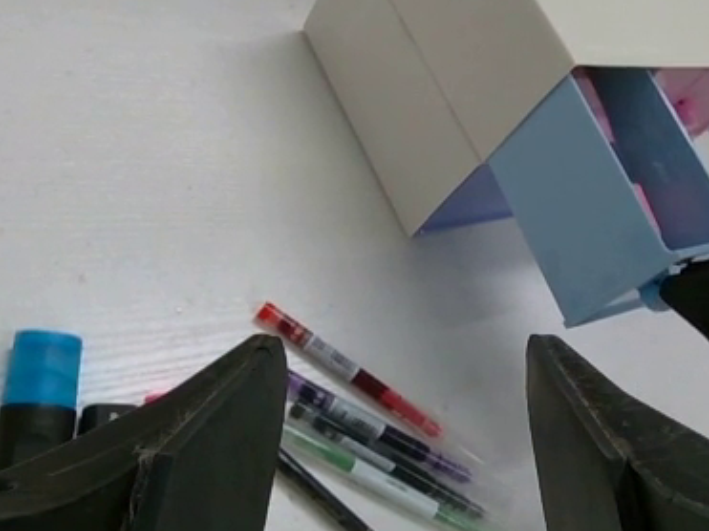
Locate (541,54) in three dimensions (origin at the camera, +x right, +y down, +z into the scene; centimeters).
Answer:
(9.0, -10.1, 35.1)

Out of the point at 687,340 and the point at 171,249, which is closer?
the point at 171,249

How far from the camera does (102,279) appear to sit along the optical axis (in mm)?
356

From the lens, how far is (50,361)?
0.31 metres

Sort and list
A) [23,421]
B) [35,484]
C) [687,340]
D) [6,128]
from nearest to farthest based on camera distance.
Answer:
[35,484] → [23,421] → [6,128] → [687,340]

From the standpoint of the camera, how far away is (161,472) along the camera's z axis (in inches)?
3.32

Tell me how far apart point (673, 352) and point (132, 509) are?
510 mm

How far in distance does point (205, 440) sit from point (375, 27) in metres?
0.38

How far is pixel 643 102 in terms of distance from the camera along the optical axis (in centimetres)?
38.5

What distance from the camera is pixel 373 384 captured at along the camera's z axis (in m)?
0.38

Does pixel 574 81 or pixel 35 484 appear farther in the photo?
pixel 574 81

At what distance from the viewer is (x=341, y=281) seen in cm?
41.7

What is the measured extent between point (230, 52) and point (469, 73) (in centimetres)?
16.0

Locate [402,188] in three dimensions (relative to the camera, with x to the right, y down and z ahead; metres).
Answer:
(0.030, -0.047, 0.452)

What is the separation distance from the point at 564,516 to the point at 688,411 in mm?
443

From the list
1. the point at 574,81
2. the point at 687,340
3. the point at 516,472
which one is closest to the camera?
the point at 574,81

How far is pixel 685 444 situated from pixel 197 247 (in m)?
0.33

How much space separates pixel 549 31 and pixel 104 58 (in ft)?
0.79

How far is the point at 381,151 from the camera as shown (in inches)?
18.22

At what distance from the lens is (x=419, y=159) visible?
1.429ft

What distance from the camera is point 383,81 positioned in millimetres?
449

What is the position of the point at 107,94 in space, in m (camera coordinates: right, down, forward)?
(-0.130, -0.091, 0.411)

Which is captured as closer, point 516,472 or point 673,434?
point 673,434
